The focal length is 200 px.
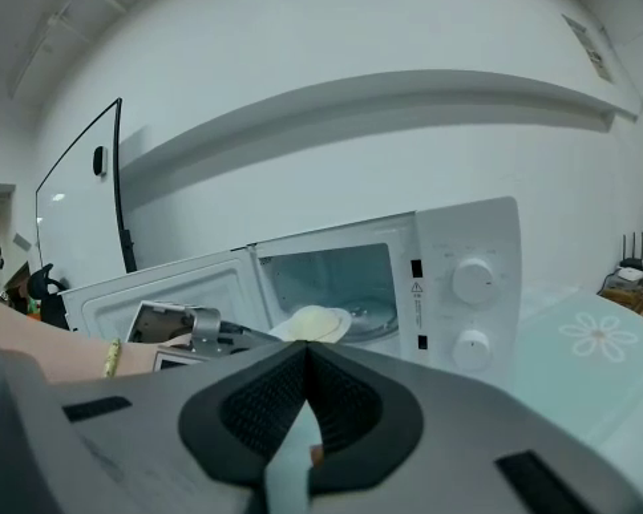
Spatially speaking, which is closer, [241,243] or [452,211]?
[452,211]

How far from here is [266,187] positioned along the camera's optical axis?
763 mm

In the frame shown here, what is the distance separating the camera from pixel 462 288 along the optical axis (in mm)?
173

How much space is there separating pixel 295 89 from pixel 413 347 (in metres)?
0.78

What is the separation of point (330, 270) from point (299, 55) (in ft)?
2.56

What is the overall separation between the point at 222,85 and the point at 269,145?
305 millimetres

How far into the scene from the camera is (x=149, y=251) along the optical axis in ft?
2.81

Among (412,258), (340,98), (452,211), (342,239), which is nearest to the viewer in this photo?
(452,211)

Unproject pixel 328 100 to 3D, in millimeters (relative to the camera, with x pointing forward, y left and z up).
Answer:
(639, -38, 599)

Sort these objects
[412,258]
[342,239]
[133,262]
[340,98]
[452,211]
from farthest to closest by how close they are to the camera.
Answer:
[340,98] → [133,262] → [342,239] → [412,258] → [452,211]

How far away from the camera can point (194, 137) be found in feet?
2.12

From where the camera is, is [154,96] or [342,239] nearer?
[342,239]

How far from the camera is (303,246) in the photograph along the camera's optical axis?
338 mm

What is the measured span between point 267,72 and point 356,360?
861 mm

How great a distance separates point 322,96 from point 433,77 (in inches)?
17.43

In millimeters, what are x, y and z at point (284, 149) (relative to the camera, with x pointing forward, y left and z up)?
(731, 144, 435)

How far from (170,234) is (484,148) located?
1.51 metres

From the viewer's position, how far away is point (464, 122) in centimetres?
65.8

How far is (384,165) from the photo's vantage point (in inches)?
28.29

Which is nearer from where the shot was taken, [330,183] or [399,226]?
[399,226]

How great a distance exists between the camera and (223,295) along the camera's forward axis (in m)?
0.38

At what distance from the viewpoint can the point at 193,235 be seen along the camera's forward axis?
0.82 m

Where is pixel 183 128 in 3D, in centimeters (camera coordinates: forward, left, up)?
(58.5, 53.5, 49.9)
